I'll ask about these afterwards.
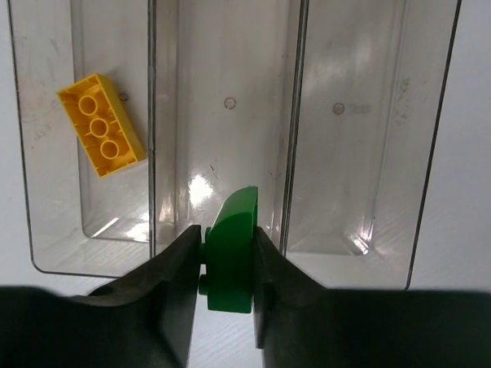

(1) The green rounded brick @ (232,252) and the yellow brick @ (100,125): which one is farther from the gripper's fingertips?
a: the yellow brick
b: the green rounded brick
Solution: a
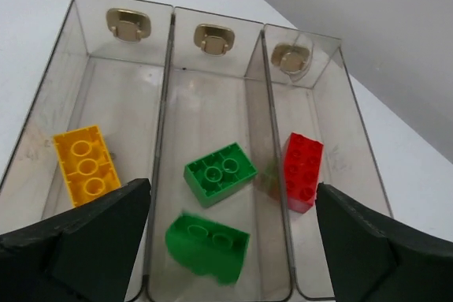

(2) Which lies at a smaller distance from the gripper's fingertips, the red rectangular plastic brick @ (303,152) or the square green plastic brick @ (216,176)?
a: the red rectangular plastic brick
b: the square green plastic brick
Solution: b
